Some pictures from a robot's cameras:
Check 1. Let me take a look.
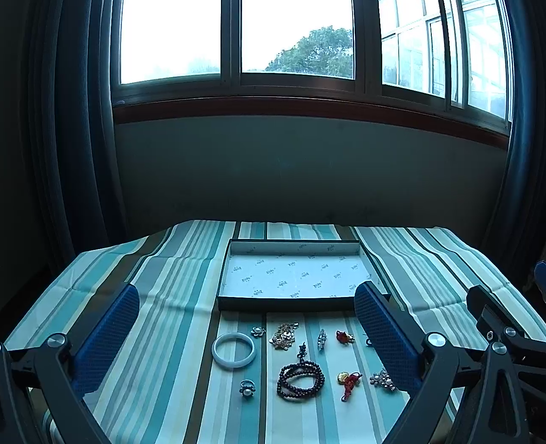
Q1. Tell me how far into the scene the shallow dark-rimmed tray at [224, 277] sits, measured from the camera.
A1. 52.4 centimeters

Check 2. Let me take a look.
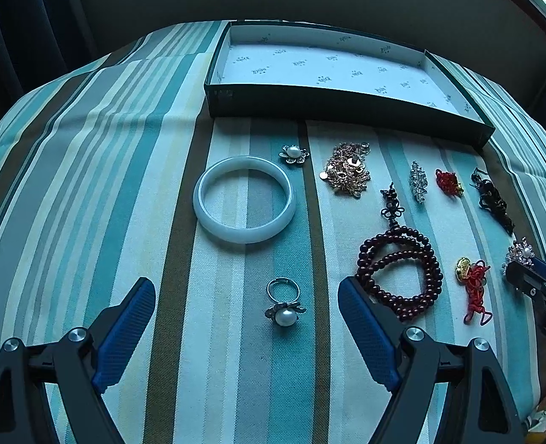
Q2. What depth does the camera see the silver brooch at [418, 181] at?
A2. 18.9 centimeters

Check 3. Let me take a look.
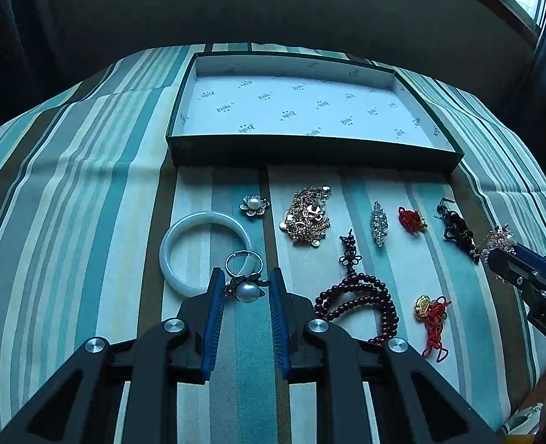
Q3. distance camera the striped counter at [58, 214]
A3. 18.2 centimeters

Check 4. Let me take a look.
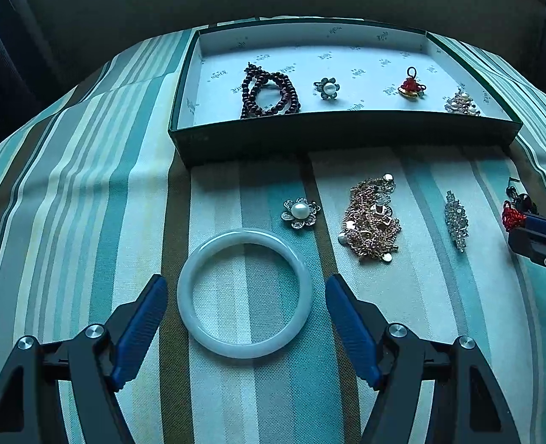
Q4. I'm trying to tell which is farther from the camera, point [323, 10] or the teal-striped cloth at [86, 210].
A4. Point [323, 10]

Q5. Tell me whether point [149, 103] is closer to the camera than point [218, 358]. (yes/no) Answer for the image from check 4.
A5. No

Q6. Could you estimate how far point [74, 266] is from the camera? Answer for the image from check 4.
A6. 13.9 centimeters

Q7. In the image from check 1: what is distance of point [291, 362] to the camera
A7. 36.0 centimeters

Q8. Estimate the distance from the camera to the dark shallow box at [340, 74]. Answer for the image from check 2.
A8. 28.3 centimeters

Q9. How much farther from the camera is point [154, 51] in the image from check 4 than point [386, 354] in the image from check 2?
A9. 27.2 centimeters

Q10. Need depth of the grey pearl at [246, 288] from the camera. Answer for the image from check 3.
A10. 11.4 centimeters

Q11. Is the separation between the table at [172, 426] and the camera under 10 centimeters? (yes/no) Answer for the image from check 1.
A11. No

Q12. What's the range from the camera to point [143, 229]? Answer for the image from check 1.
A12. 106.6 centimeters

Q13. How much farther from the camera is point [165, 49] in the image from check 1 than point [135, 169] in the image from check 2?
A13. 66.5 centimeters

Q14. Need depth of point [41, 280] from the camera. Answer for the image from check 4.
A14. 13.2 centimeters

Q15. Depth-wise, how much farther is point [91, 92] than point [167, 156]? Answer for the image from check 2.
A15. 5.8 centimeters

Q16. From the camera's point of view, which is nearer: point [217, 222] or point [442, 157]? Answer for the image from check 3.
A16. Point [217, 222]

